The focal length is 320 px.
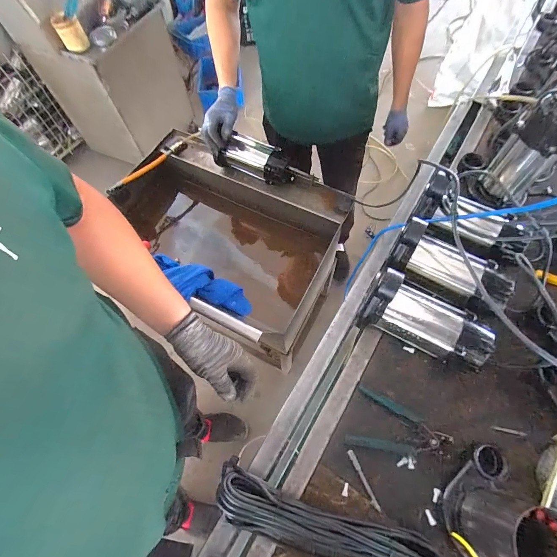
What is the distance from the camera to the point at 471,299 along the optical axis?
2.083 ft

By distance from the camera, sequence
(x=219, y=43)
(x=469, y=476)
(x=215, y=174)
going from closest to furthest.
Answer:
(x=469, y=476)
(x=219, y=43)
(x=215, y=174)

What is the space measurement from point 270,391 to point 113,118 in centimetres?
150.1

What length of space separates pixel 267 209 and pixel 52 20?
1.16 meters

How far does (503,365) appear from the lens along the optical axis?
60.7 cm

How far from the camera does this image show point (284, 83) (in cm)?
104.9

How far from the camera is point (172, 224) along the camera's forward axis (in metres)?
1.32

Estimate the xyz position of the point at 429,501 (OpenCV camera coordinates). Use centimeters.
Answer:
(25.4, 37.6, 54.0)

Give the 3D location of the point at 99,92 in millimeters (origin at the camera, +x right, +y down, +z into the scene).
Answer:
(-811, -843, 1452)

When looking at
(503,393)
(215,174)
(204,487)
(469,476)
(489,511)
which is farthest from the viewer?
(204,487)

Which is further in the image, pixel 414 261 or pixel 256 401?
pixel 256 401

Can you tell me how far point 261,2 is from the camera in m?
0.90

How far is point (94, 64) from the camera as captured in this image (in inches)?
52.25

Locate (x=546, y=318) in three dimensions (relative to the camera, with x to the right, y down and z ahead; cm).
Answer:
(52.8, 7.8, 63.2)

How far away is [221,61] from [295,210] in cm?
45.5

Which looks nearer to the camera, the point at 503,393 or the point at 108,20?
the point at 503,393

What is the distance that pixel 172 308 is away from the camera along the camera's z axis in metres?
0.48

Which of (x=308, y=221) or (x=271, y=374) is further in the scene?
(x=271, y=374)

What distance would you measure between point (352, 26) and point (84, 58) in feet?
3.74

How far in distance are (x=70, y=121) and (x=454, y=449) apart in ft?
6.99

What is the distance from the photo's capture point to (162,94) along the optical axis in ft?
5.45

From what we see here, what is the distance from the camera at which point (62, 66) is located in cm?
140.7

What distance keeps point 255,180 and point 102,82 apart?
3.163ft
